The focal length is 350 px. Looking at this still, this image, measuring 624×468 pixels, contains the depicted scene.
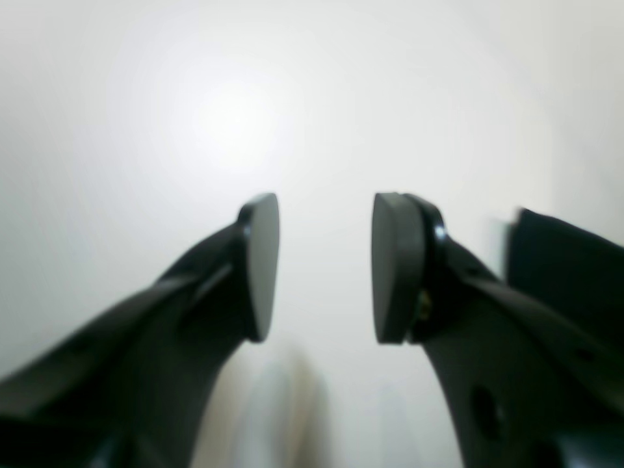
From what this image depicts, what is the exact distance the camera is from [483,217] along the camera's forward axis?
0.841 feet

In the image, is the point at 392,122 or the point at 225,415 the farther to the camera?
the point at 392,122

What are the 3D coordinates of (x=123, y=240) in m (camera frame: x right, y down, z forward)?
(-0.098, 0.004, 0.189)

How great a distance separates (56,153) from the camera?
18.9 cm

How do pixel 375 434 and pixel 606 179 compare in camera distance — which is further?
pixel 606 179

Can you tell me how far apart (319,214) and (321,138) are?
0.169ft

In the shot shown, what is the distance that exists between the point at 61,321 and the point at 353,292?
6.00 inches

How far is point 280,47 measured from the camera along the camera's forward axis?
0.23m

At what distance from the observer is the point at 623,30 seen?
35.2 centimetres

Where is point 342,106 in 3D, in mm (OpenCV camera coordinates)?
(21, -87, 240)

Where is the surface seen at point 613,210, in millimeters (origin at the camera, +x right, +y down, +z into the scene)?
(268, -21, 297)

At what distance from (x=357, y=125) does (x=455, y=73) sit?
0.10 m

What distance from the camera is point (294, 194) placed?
0.22 m

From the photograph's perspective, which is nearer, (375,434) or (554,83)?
(375,434)

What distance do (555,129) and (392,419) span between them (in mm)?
278

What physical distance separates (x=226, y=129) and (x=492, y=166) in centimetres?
20.0

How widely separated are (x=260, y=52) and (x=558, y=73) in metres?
0.28

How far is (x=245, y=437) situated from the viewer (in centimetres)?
18.6

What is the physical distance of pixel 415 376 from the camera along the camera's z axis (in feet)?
0.71

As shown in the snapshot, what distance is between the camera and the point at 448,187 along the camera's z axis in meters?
0.25

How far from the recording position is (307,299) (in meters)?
0.21
